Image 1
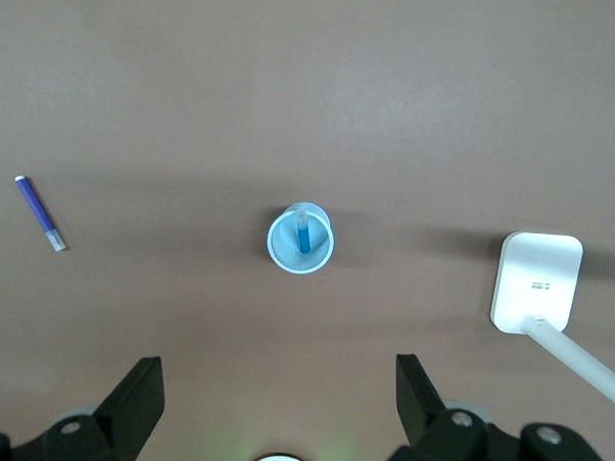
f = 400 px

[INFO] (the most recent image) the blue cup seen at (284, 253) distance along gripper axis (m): 0.420
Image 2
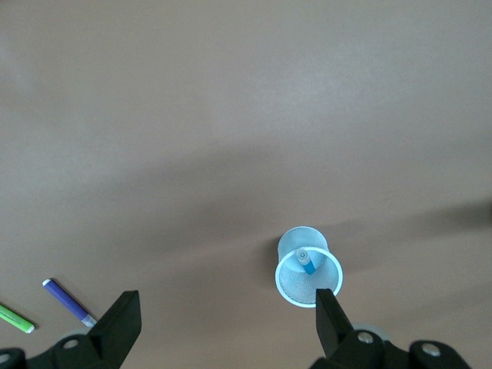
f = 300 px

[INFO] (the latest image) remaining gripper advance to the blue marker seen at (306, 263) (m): 0.306
